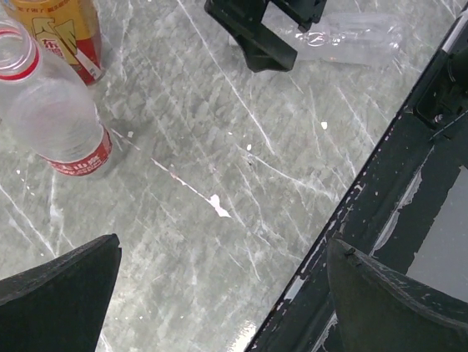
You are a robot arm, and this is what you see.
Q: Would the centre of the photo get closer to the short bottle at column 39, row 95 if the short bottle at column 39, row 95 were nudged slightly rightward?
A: Yes.
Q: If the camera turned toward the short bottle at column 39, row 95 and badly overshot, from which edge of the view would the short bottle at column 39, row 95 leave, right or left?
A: Right.
